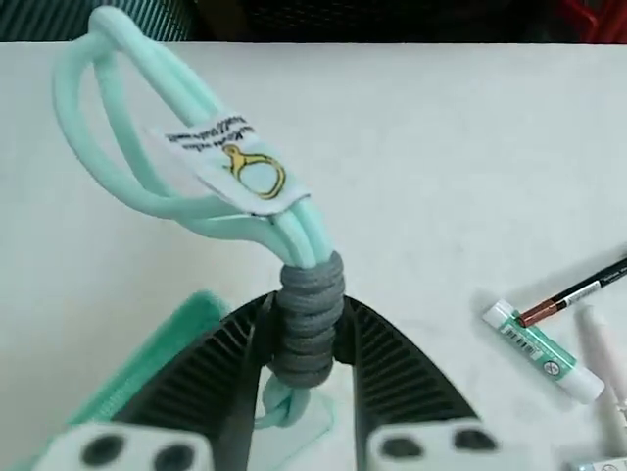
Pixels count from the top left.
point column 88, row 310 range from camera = 36 centimeters
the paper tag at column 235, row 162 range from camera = 11 centimeters
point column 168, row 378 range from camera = 10 centimeters
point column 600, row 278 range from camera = 32 centimeters
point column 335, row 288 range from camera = 12 centimeters
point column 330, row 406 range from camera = 32 centimeters
